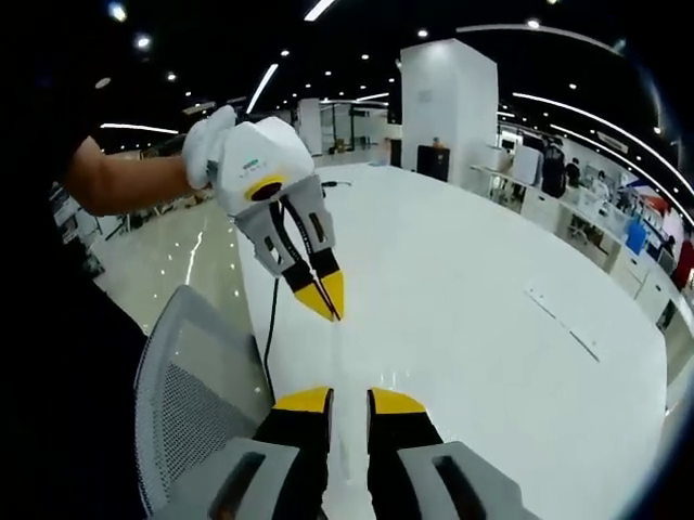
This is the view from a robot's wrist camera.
- Find the real distance, not the image one, between the spot at pixel <194, 226> and the bag at <345, 364>. Answer in a sentence.
- It comes to 386.9 cm.
- How far do you reckon the spot at pixel <363, 434> is from the spot at pixel <319, 212>? Tell me briefly.
- Just about 26.6 cm.
- Tell me the distance from the viewpoint to the bag at <345, 364>. Answer in a sentence.
- Its depth is about 33.5 cm.
- Give me the depth of the spot at pixel <363, 434>. Answer in a sentence.
- Its depth is about 24.5 cm.
- Could you check which is nearer to the camera, the spot at pixel <319, 212> or the spot at pixel <194, 226>? Answer in a sentence.
- It's the spot at pixel <319, 212>.
- What's the camera's distance to the spot at pixel <448, 328>? Tell me briefly.
- Estimated at 38.0 cm.
- Is the spot at pixel <352, 133> further back in the scene than the spot at pixel <377, 190>? True or false?
- True
